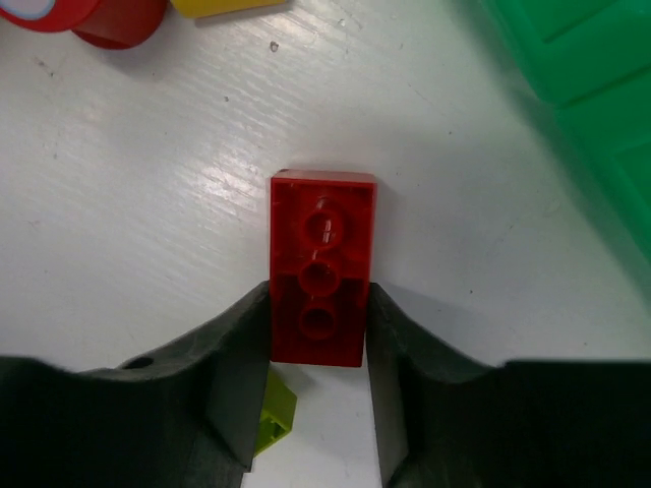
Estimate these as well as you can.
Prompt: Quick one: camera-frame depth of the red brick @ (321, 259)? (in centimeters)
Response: Approximately 11.9 cm.

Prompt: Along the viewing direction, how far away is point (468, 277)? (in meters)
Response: Roughly 0.143 m.

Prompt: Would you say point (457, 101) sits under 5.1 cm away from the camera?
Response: No

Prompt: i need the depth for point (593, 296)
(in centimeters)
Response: 14.3 cm, roughly.

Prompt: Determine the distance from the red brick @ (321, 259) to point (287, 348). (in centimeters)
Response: They're about 3.6 cm apart.

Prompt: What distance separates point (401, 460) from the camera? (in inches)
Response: About 2.8 in.

